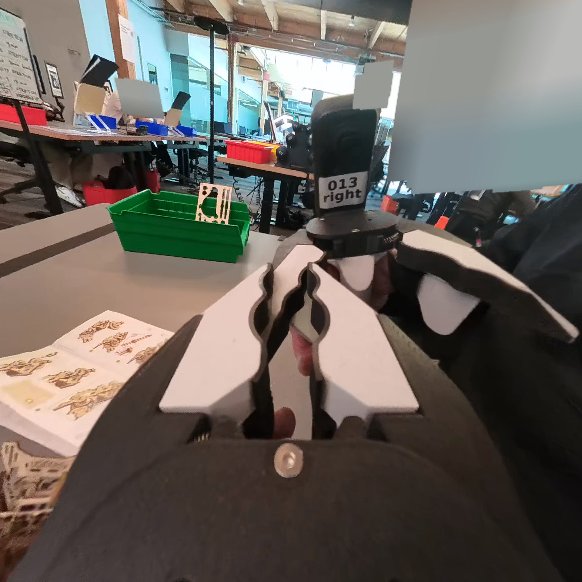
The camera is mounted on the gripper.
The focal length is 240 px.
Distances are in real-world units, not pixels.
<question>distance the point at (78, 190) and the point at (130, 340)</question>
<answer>About 329.5 centimetres.</answer>
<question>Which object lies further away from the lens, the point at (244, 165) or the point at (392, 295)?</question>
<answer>The point at (244, 165).</answer>
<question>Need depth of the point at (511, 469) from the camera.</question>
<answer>About 19.9 centimetres.</answer>
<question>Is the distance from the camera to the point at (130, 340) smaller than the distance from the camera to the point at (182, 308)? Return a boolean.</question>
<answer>True</answer>
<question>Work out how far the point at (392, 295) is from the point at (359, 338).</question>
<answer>About 15.4 centimetres.</answer>
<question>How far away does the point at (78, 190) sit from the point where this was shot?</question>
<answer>About 264.3 centimetres.</answer>
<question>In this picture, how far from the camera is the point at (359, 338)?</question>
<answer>About 8.3 centimetres.</answer>
